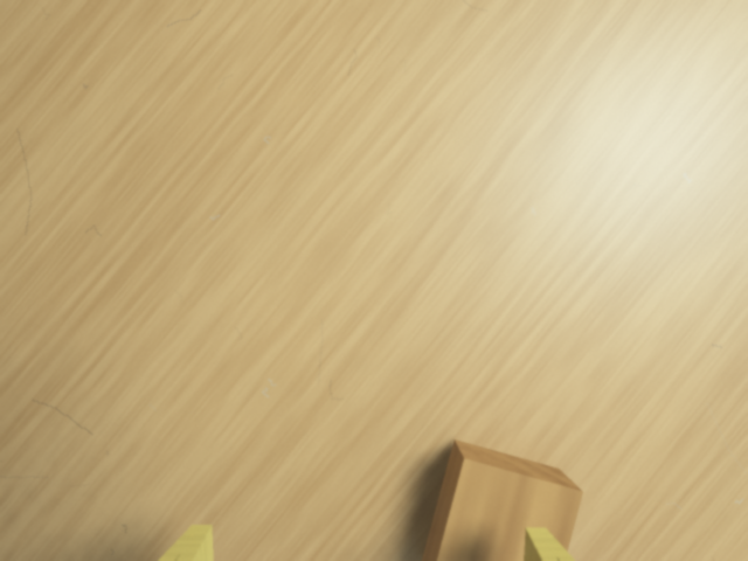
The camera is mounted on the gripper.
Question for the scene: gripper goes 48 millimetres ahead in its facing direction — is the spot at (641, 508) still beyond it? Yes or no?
no
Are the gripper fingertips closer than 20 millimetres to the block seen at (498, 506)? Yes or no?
no
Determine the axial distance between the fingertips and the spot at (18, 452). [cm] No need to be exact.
Still 3 centimetres.
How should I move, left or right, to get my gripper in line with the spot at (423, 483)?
That's right.
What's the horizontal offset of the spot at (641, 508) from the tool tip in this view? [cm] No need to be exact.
7 centimetres to the right, approximately.
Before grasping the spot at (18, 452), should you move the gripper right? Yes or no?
no
